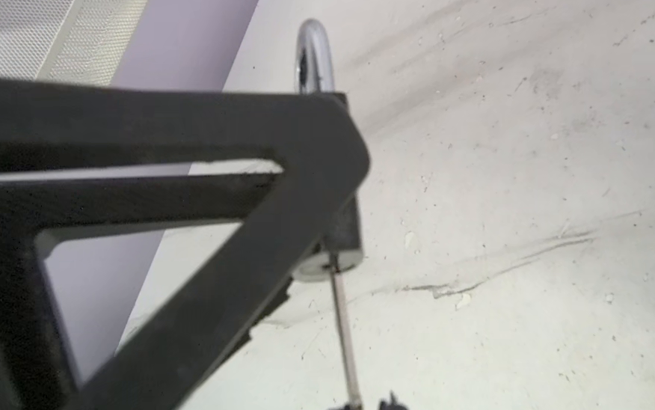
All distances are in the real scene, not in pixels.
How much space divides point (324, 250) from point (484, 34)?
28.0 cm

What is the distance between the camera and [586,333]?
0.230 m

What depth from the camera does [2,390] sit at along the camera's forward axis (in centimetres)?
6.8

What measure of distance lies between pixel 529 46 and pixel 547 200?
0.311 feet

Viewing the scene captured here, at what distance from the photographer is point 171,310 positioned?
0.230ft

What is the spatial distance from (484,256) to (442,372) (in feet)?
0.207

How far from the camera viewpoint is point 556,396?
23.3 cm

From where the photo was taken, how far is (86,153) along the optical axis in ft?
0.242

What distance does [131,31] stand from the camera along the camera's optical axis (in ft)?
1.464

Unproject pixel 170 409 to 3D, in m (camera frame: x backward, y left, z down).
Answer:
(-0.067, 0.019, 0.023)

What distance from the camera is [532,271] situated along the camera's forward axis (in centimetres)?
25.6

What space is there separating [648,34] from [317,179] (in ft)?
0.794

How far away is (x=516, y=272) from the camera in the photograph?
0.262 m

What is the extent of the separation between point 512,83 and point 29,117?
0.912ft

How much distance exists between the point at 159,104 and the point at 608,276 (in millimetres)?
221

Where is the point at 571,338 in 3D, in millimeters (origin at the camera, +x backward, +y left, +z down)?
(-234, -114, 57)

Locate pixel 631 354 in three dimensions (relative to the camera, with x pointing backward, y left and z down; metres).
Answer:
(-0.214, -0.130, 0.059)

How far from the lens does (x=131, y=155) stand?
0.251 ft
